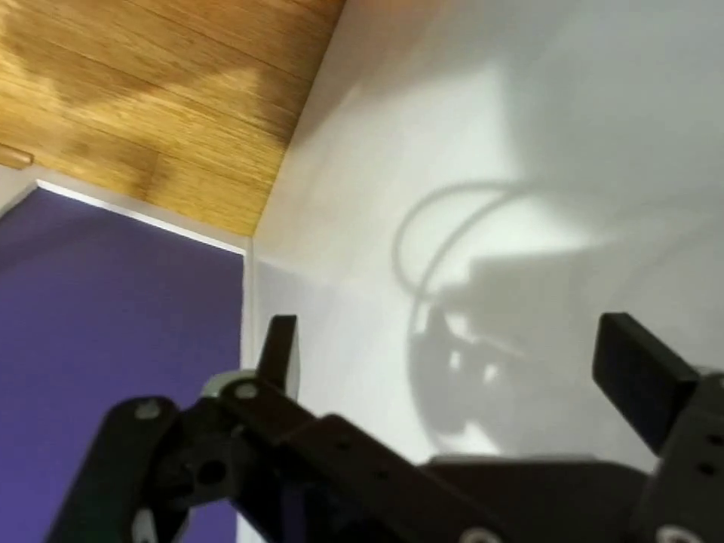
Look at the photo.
(1) I'm wondering how far pixel 134,81 is from pixel 329,37.
A) 0.201 m
B) 0.427 m
Solution: B
(2) Order pixel 324,201 and pixel 139,188 by distance to the camera: which is closest?
A) pixel 139,188
B) pixel 324,201
Solution: B
(3) Is it pixel 640,401 or pixel 329,37 that's closer to the camera?
A) pixel 640,401
B) pixel 329,37
Solution: A
(4) How far off is pixel 173,251 from whoever took this picture?
A) 1.158 m
B) 0.462 m
C) 0.731 m
D) 0.291 m
Solution: A
(5) Checking: how far is pixel 134,81 from my camera right now?
A) 1.680 m
B) 1.163 m
C) 2.429 m
Solution: B
